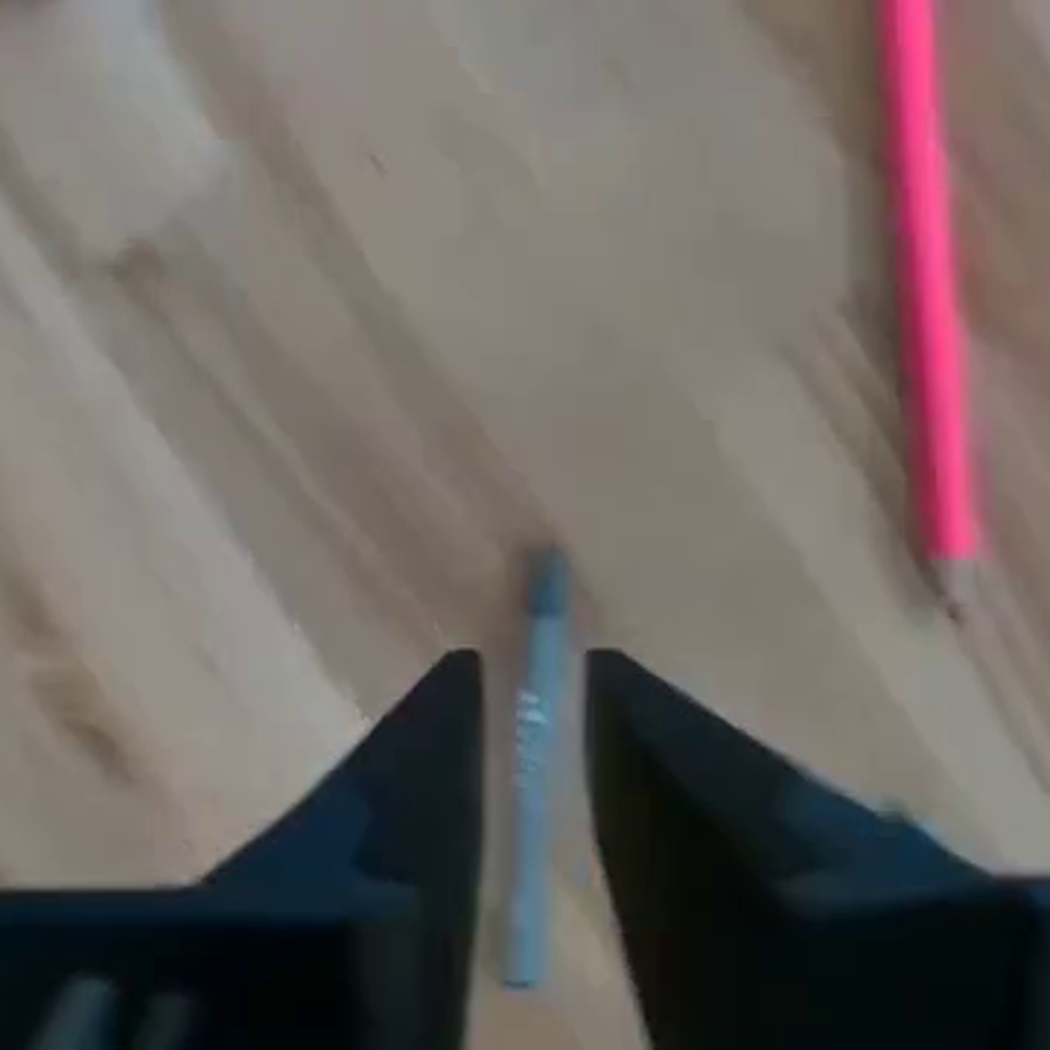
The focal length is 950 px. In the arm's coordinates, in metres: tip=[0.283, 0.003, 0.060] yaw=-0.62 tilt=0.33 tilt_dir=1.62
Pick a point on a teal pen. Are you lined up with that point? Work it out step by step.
Teal pen: at (546, 602)
Spot straight below the gripper: (587, 590)
Gap right in the picture ≈ -0.007 m
Gap up in the picture ≈ -0.002 m
Picture right, in the arm's axes = (cos(yaw), sin(yaw)) = (cos(-0.62), sin(-0.62)) = (0.814, -0.581)
Picture up, in the arm's axes = (-sin(yaw), cos(yaw)) = (0.581, 0.814)
Move = gap right × picture right + gap up × picture up = -0.007 × (0.814, -0.581) + (-0.002) × (0.581, 0.814) = (-0.007, 0.002) m
New position = tip + move = (0.283, 0.003) + (-0.007, 0.002) = (0.276, 0.005) m
Length of the move = √((-0.007)² + 0.002²) = 0.007 m
Lined up (within 0.02 m)? 0.007 < 0.02, so yes
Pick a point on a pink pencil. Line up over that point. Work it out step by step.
Pink pencil: at (911, 62)
Spot straight below the gripper: (587, 590)
Gap right in the picture ≈ 0.051 m
Gap up in the picture ≈ 0.090 m
Picture right, in the arm's axes = (cos(yaw), sin(yaw)) = (cos(-0.62), sin(-0.62)) = (0.814, -0.581)
Picture up, in the arm's axes = (-sin(yaw), cos(yaw)) = (0.581, 0.814)
Move = gap right × picture right + gap up × picture up = 0.051 × (0.814, -0.581) + 0.090 × (0.581, 0.814) = (0.094, 0.044) m
New position = tip + move = (0.283, 0.003) + (0.094, 0.044) = (0.377, 0.047) m
Length of the move = √(0.094² + 0.044²) = 0.104 m
Lined up to begin with (within 0.02 m)? 0.104 ≥ 0.02, so no
